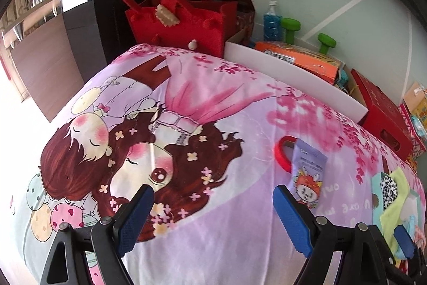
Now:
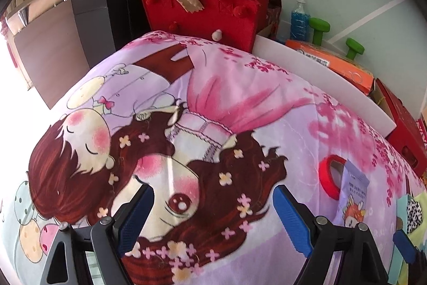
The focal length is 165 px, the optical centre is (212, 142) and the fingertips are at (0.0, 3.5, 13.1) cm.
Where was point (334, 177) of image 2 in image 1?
[287, 153]
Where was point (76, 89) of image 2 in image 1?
[77, 98]
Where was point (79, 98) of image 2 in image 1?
[81, 105]
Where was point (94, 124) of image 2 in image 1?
[95, 124]
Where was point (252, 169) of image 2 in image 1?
[213, 149]
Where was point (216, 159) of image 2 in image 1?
[185, 143]
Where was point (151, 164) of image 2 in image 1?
[139, 149]
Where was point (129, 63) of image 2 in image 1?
[119, 75]
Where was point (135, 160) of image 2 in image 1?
[127, 148]
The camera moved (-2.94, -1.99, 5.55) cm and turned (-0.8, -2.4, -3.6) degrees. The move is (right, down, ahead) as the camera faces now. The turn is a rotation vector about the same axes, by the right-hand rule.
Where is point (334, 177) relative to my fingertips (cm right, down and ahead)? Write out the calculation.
In image 1: (287, 153)
Lens distortion: too large to triangulate
Depth by eye ≈ 16.1 cm
Right of the camera ≈ 15.3 cm
Down from the camera ≈ 4.4 cm
Offset = (right, down, depth) - fingertips = (15.3, 4.4, 16.1) - (0.0, 3.5, 13.1) = (15.3, 0.9, 3.0) cm
Between the fingers? no
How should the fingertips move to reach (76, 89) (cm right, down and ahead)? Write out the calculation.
In image 1: (77, 98)
Lens distortion: too large to triangulate
Depth by eye ≈ 18.3 cm
Right of the camera ≈ -21.4 cm
Down from the camera ≈ -8.3 cm
Offset = (right, down, depth) - fingertips = (-21.4, -8.3, 18.3) - (0.0, 3.5, 13.1) = (-21.4, -11.8, 5.2) cm
Between the fingers? no
